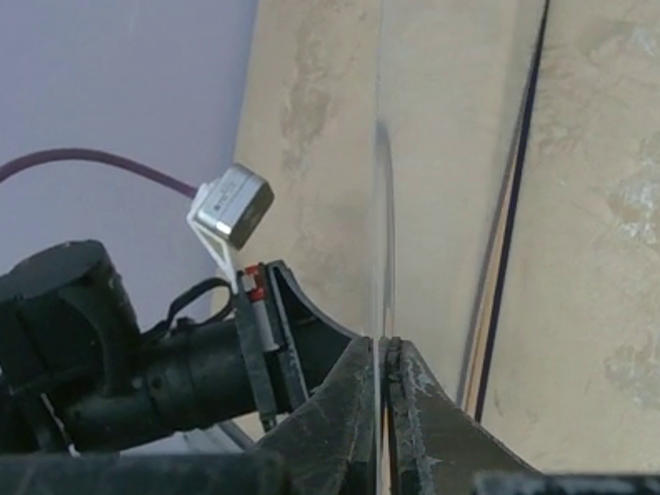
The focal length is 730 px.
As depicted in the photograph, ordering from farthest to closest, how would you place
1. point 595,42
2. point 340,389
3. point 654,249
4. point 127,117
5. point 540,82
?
point 127,117 → point 540,82 → point 595,42 → point 654,249 → point 340,389

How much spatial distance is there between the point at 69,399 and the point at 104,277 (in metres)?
0.074

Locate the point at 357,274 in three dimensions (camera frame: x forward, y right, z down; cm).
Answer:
(54.5, 2.2, 2.0)

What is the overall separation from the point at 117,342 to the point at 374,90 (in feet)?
0.896

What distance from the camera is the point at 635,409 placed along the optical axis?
12.94 inches

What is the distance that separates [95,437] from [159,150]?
393 mm

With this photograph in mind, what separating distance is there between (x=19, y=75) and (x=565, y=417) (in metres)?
0.557

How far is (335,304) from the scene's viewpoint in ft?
1.860

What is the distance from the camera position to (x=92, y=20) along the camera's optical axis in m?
0.691

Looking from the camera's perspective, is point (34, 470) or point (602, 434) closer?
point (34, 470)

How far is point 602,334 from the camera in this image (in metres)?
0.348

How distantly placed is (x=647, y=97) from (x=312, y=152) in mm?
331

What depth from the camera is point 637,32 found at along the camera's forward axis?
1.124 feet

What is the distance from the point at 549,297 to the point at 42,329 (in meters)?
0.261

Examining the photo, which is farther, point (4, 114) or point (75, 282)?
point (4, 114)

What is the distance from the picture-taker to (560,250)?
37.5 centimetres

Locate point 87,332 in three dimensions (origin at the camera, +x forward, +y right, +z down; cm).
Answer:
(38.3, -12.3, 4.3)

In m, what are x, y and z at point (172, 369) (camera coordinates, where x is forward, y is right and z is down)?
(0.407, -0.085, 0.066)

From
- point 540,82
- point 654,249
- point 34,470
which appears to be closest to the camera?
point 34,470

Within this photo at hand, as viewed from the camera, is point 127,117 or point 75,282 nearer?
point 75,282

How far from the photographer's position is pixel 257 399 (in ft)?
1.291

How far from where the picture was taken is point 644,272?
330 mm

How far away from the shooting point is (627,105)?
0.345 m
